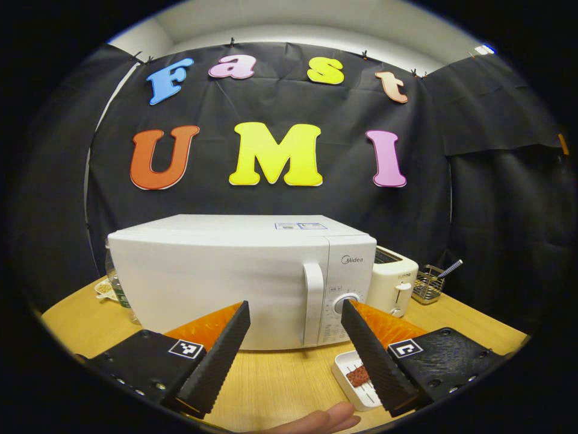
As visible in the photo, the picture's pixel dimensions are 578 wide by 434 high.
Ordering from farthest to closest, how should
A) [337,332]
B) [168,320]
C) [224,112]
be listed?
1. [224,112]
2. [337,332]
3. [168,320]

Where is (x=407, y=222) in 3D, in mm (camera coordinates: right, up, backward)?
(488, -23, -689)

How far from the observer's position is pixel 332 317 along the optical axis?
247 mm

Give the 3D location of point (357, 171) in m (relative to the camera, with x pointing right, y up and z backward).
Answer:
(0.253, 0.194, -0.668)

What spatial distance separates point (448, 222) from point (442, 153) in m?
0.388

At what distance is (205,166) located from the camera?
0.618m

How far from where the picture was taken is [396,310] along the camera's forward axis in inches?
11.89

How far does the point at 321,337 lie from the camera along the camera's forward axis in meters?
0.257

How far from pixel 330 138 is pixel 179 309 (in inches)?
29.41

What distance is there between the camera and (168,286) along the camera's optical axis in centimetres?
20.3

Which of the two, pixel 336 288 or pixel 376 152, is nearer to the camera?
pixel 336 288

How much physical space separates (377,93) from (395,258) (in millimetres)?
858

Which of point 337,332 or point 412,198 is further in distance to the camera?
point 412,198

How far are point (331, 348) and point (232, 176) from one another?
2.055 ft

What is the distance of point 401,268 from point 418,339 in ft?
0.941

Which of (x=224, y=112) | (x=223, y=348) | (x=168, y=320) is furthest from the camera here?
(x=224, y=112)

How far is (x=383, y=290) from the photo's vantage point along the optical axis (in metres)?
0.299

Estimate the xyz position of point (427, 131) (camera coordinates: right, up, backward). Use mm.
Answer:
(659, 473, -660)

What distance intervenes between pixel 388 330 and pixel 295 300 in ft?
0.523

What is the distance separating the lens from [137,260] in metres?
0.192

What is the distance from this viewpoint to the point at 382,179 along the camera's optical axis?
0.673 meters

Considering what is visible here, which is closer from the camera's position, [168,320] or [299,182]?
[168,320]

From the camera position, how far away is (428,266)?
1.371 feet
